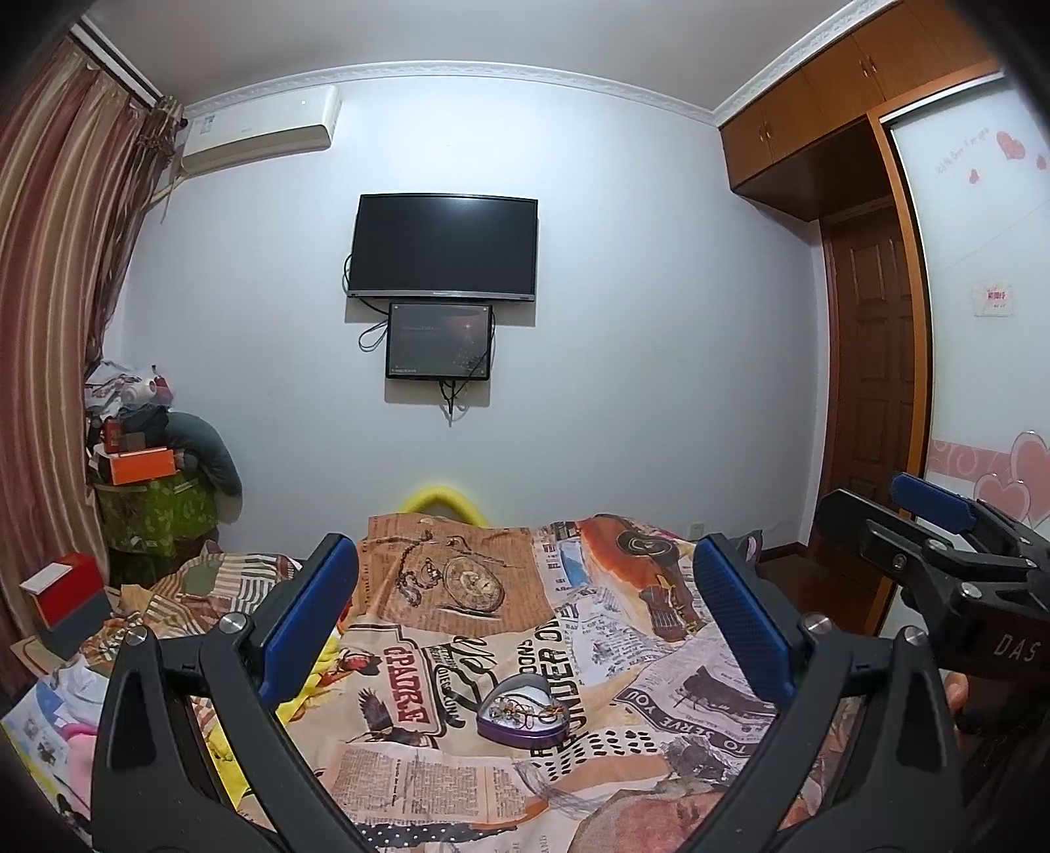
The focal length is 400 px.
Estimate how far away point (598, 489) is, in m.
1.709
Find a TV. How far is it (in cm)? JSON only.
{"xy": [444, 248], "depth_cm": 142.8}
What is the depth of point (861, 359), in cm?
156.3
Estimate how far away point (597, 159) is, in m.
1.566
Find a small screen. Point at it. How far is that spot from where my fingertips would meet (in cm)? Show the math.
Where the fingertips would meet: at (524, 527), depth ≈ 13.1 cm
Small screen: at (438, 342), depth ≈ 145.9 cm
Forward = object depth - fingertip depth = 145.9 - 13.1 = 132.8 cm
Right of the fingertips ≈ -32.3 cm
Down from the fingertips ≈ -33.2 cm
Total distance = √(forward² + right² + down²) = √(132.8² + (-32.3)² + (-33.2)²) = 140.6 cm
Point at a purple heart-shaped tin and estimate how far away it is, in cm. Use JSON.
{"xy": [522, 713], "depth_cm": 35.9}
